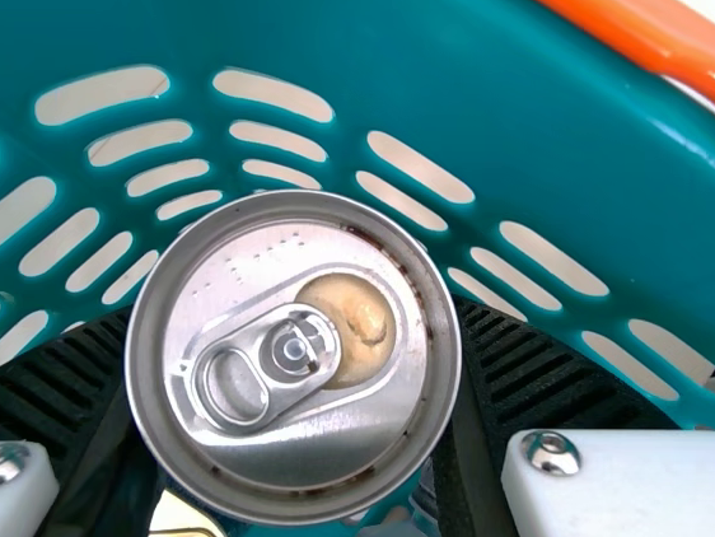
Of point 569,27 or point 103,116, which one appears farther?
point 103,116

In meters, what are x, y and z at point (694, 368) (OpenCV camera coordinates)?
(0.072, 0.021, 0.107)

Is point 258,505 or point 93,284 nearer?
point 258,505

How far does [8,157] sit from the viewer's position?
0.089 meters

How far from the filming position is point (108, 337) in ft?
0.325

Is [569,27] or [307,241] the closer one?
[569,27]

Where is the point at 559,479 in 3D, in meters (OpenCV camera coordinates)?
(0.027, 0.028, 0.066)

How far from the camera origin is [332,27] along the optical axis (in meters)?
0.077

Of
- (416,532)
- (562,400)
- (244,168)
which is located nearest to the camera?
(562,400)

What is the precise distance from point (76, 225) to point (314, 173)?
0.059m

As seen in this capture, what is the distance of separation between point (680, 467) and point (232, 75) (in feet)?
0.324

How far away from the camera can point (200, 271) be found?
9.3 cm

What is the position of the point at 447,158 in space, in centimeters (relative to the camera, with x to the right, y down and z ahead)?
(1.7, -2.1, 9.4)

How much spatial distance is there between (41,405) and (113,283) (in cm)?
6.8

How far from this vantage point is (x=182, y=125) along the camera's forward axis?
11.1 cm

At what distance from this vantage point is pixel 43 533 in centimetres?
6.5

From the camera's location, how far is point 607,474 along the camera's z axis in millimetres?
66

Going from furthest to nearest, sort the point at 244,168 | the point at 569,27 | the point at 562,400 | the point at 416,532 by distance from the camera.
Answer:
the point at 416,532
the point at 244,168
the point at 562,400
the point at 569,27

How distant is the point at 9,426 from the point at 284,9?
7.9cm

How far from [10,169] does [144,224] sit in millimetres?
46

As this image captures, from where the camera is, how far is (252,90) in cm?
10.0

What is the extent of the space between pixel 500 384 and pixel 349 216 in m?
0.042

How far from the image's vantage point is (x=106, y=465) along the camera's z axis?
7.6cm
